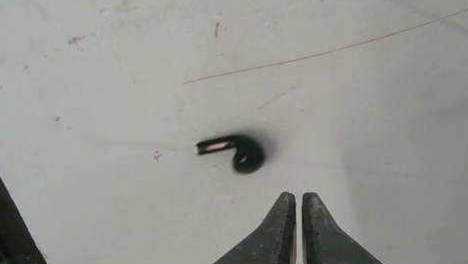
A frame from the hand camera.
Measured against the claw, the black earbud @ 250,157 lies left.
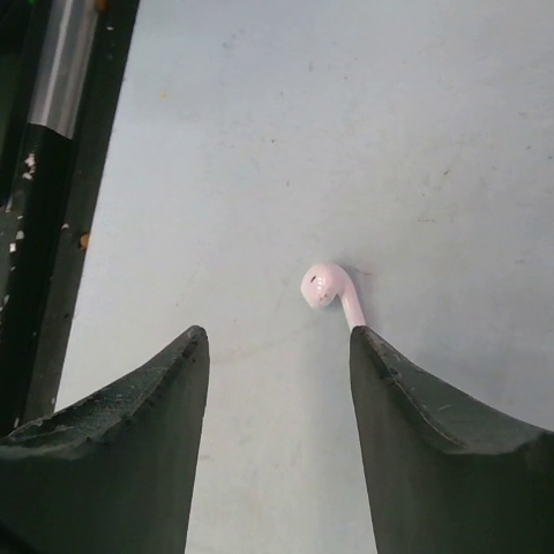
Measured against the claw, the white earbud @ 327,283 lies right.
